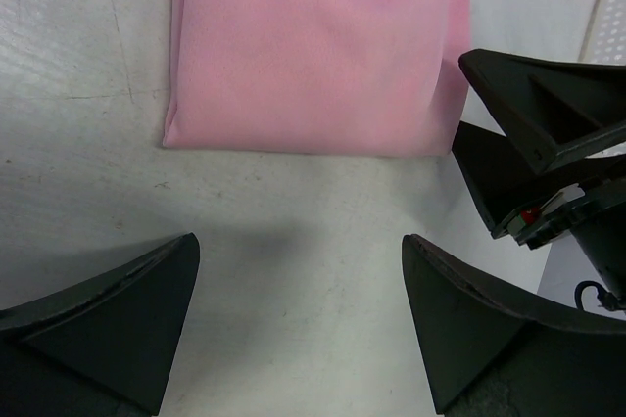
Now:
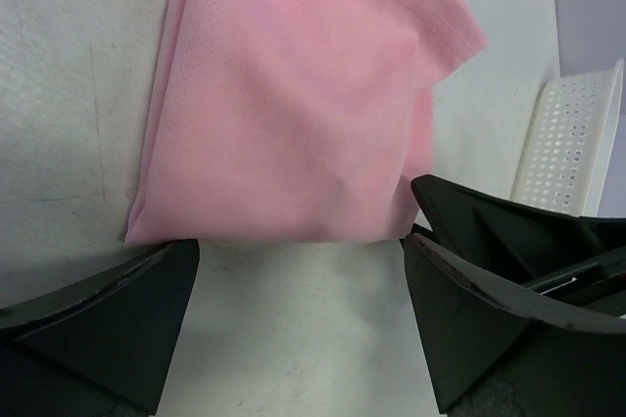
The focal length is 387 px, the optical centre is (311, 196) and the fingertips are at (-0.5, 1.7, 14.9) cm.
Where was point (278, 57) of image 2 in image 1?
out of view
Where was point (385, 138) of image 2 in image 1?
[418, 38]
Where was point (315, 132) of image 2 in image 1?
[342, 31]
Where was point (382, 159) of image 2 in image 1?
[413, 60]
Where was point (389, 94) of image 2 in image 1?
out of view
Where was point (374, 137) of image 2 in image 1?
[406, 36]
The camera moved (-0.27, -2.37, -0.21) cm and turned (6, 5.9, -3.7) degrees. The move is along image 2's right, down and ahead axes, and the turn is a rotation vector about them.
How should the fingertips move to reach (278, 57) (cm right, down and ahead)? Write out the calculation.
Same point in image 1: out of view, so can't triangulate
Depth ≈ 14.4 cm
Right of the camera = (x − centre x) × depth / focal length = (278 − 311) × 14.4 / 387 = -1.2 cm
Down from the camera = (y − centre y) × depth / focal length = (57 − 196) × 14.4 / 387 = -5.2 cm
From the fingertips = (right, down, depth) − fingertips = (-1.2, -5.2, 14.4) − (-0.5, 1.7, 14.9) = (-0.7, -6.9, -0.5) cm
Would the fingertips close on that exact spot? no
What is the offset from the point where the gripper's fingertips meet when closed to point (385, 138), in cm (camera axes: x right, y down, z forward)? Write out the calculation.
Same point in image 1: (418, 38)
Lens distortion: small
Without the rotation = (418, 38) rotated by (-6, -5.9, 3.7) degrees = (381, 92)
Shift in y = 92 − 138 = -46 px
Pixels from centre = 92 − 196 = -104 px
Depth = (focal length × move down − pixels from centre × move ahead) / shift = (387 × (-2.37) − (-104) × (-0.21)) / (-46) = (-917.19 − 21.84) / (-46) = -939.03 / (-46) = 20.4 cm
Right of the camera = (x − centre x) × depth / focal length = (385 − 311) × 20.4 / 387 = 3.9 cm
Down from the camera = (y − centre y) × depth / focal length = (138 − 196) × 20.4 / 387 = -3.1 cm
From the fingertips = (right, down, depth) − fingertips = (3.9, -3.1, 20.4) − (-0.5, 1.7, 14.9) = (4.4, -4.8, 5.5) cm
Would the fingertips close on that exact spot? no
